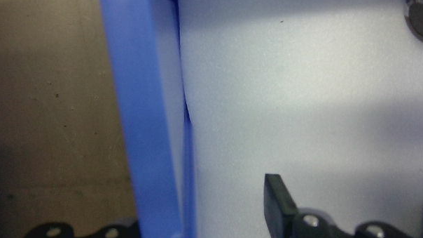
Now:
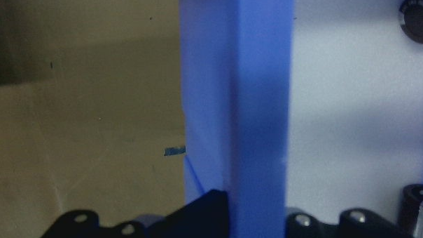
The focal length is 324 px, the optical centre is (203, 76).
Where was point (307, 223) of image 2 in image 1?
on the gripper
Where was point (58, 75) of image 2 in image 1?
out of view
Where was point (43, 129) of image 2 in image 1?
out of view
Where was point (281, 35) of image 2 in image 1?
moved
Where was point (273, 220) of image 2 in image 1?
on the gripper
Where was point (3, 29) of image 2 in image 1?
out of view
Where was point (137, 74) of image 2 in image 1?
out of view
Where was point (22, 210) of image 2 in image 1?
out of view
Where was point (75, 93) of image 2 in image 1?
out of view
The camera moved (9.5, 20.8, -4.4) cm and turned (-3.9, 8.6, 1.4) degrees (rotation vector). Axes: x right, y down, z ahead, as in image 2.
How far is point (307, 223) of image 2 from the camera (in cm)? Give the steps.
Same point in image 1: it moves with the camera, so can't triangulate
Depth: about 11.1 cm
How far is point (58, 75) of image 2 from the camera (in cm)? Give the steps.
Same point in image 1: out of view, so can't triangulate
Depth: about 33.3 cm
